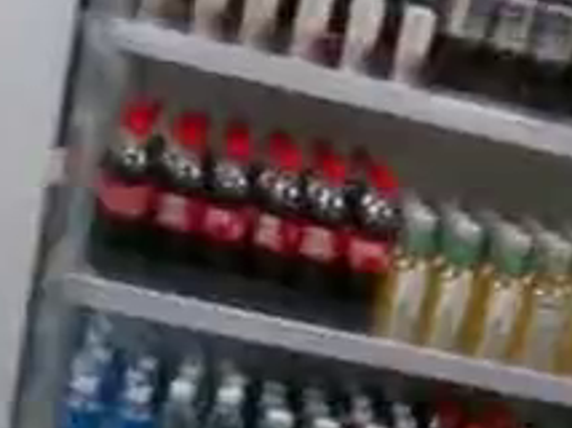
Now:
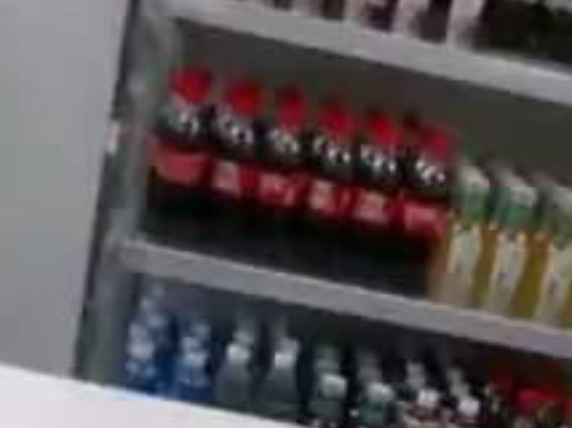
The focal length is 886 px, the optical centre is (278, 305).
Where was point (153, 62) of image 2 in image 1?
[100, 94]
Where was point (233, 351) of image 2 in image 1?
[178, 386]
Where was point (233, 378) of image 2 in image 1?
[178, 412]
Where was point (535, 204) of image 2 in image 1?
[482, 241]
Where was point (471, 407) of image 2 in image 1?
out of view
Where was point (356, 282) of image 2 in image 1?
[303, 317]
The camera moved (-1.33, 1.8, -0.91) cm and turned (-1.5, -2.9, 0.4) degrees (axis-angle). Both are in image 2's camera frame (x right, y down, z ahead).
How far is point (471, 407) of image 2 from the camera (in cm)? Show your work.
In image 1: out of view, so can't triangulate
Depth by eye ~ 133.2 cm
